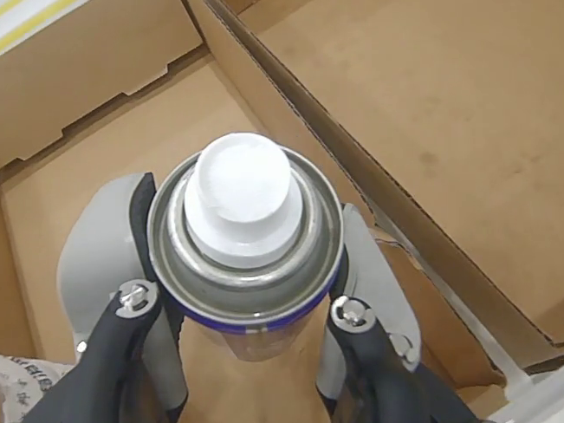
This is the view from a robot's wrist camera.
Which is more close to camera, the cardboard box at <533, 9> or the spray can at <243, 229>? Return JSON.
=> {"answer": "spray can"}
To pick up the spray can at <243, 229>, how wide is it across? Measure in centimeters. Return JSON.
=> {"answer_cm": 5.0}
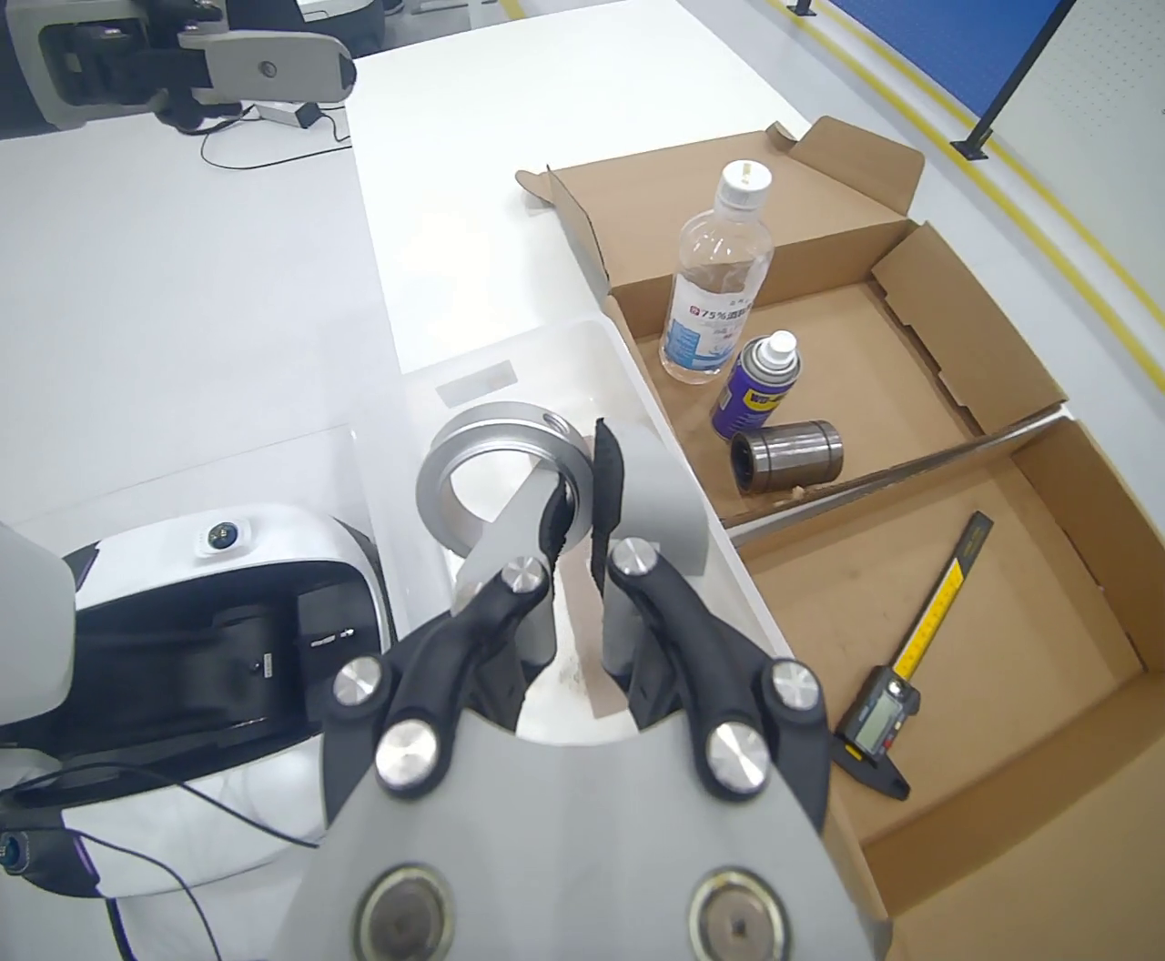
To pick up the bottle at <725, 245>, how wide is it across? Measure in centimeters. Return JSON.
=> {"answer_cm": 5.9}
